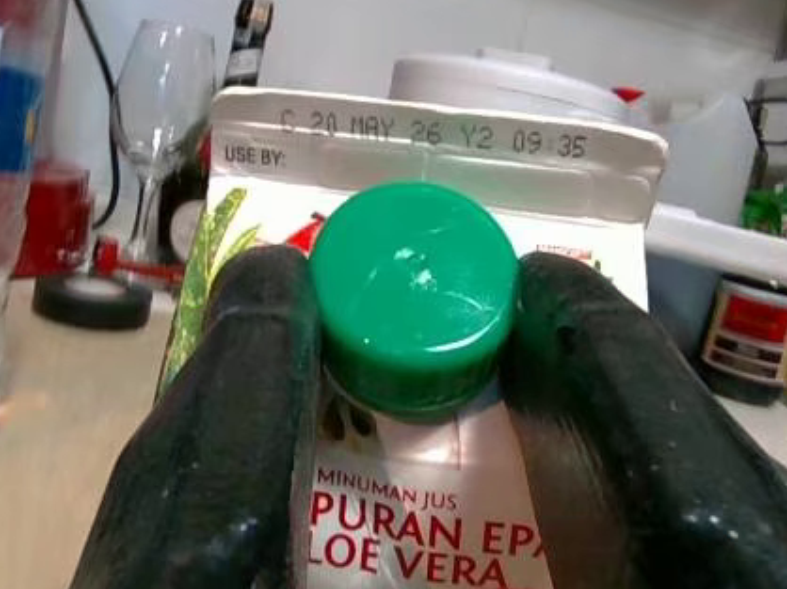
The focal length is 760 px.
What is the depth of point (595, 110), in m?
0.541
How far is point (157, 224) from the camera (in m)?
0.600
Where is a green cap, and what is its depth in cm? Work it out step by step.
Position in the image: (415, 266)
Edge pixels: (414, 183), (414, 418)
Size in pixels = 418 - 183 = 235 px
Actual size ≈ 3.1 cm
Distance from the camera = focal length × actual size / size in pixels = 760 × 3.1 / 235 = 10.0 cm
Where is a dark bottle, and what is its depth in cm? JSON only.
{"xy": [181, 196], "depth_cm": 59.6}
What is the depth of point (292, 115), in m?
0.121
